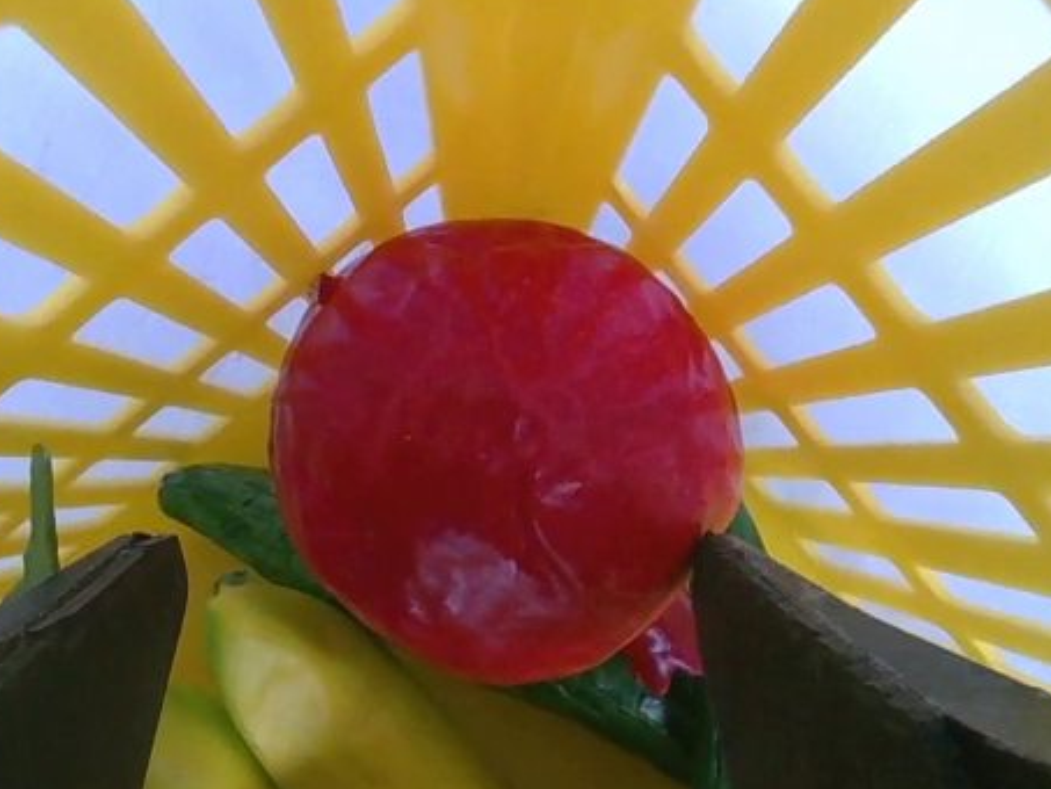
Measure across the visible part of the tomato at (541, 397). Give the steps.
True size ≈ 6.9 cm
Endpoints: (341, 598), (657, 282)
Apparent size = √((657 − 341)² + (598 − 282)²) = 447 px
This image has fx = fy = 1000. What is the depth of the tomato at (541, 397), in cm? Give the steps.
Depth = focal length × true size / apparent size = 1000 × 6.9 / 447 = 15.4 cm
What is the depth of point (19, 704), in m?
0.094
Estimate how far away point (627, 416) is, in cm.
14.6
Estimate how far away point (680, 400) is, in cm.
14.9
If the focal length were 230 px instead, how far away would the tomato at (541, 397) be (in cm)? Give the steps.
Depth = focal length × true size / apparent size = 230 × 6.9 / 447 = 3.6 cm
